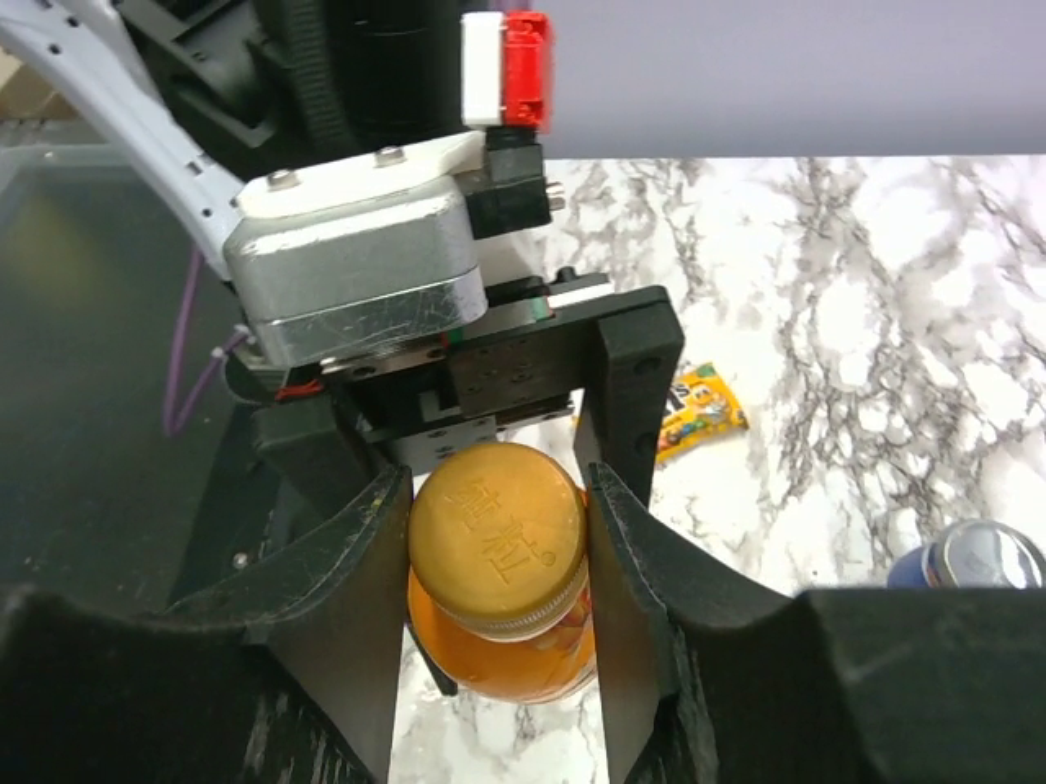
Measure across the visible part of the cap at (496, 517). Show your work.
Physical size ≈ 4.1 cm
Opposite edges: (494, 443), (500, 641)
Apparent size = √((500 - 494)² + (641 - 443)²) = 198 px
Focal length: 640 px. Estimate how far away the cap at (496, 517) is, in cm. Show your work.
Depth = focal length × physical size / apparent size = 640 × 4.1 / 198 = 13.3 cm
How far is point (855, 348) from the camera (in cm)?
52.3
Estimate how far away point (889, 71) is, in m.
0.59
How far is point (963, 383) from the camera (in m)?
0.50
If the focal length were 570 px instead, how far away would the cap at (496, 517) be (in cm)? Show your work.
Depth = focal length × physical size / apparent size = 570 × 4.1 / 198 = 11.8 cm
